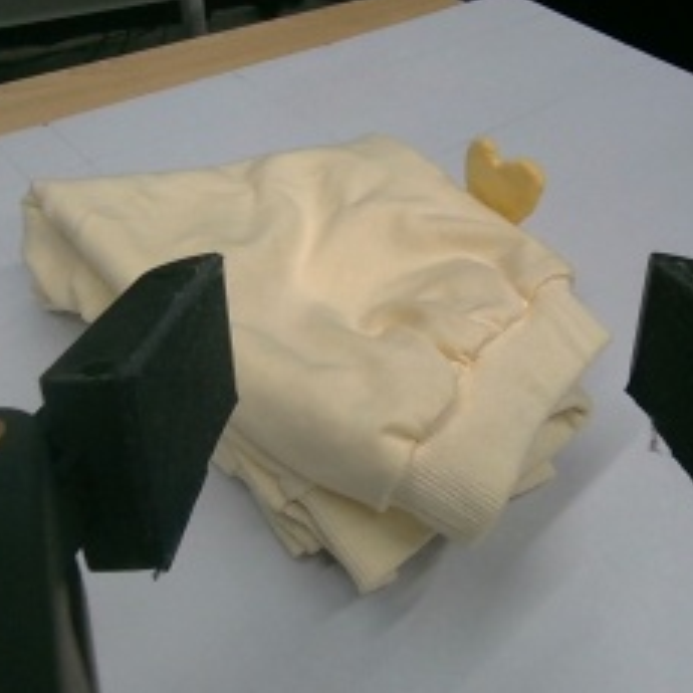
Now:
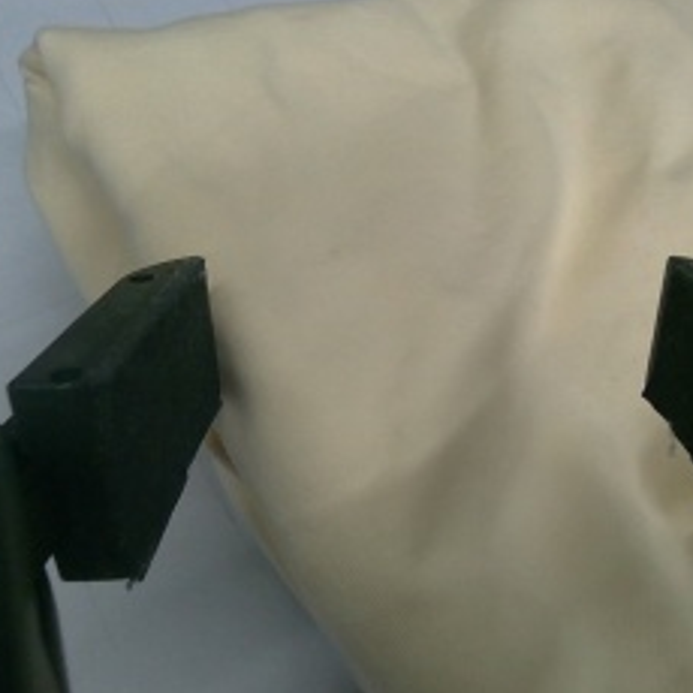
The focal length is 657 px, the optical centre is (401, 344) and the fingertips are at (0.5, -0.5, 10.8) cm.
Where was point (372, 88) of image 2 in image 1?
[197, 194]
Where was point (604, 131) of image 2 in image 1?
[322, 198]
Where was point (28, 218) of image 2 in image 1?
[20, 297]
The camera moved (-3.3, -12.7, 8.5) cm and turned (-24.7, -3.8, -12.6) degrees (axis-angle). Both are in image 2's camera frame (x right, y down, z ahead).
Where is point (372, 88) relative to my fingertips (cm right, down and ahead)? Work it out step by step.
In image 1: (197, 194)
Lens distortion: small
Corrected for the turn = (197, 194) rotated by (24.7, 3.8, 12.6) degrees = (282, -203)
Disparity in y = -203 - 88 = -291 px
Pixels from centre = -203 - 344 = -547 px
Depth = (focal length × move down - pixels from centre × move ahead) / disparity = (657 × (-12.7) - (-547) × 8.5) / (-291) = (-8343.9 - (-4649.5)) / (-291) = -3694.4 / (-291) = 12.7 cm
Right of the camera = (x - centre x) × depth / focal length = (372 - 401) × 12.7 / 657 = -0.6 cm
Down from the camera = (y - centre y) × depth / focal length = (88 - 344) × 12.7 / 657 = -4.9 cm
Offset = (right, down, depth) - fingertips = (-0.6, -4.9, 12.7) - (0.5, -0.5, 10.8) = (-1.1, -4.4, 1.9) cm
Between the fingers? no
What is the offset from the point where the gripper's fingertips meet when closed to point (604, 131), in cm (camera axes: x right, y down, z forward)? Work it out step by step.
In image 1: (322, 198)
Lens distortion: small
Corrected for the turn = (322, 198) rotated by (24.7, 3.8, 12.6) degrees = (431, -164)
Disparity in y = -164 - 131 = -295 px
Pixels from centre = -164 - 344 = -508 px
Depth = (focal length × move down - pixels from centre × move ahead) / disparity = (657 × (-12.7) - (-508) × 8.5) / (-295) = (-8343.9 - (-4318)) / (-295) = -4025.9 / (-295) = 13.6 cm
Right of the camera = (x - centre x) × depth / focal length = (604 - 401) × 13.6 / 657 = 4.2 cm
Down from the camera = (y - centre y) × depth / focal length = (131 - 344) × 13.6 / 657 = -4.4 cm
Offset = (right, down, depth) - fingertips = (4.2, -4.4, 13.6) - (0.5, -0.5, 10.8) = (3.7, -3.9, 2.8) cm
Between the fingers? no
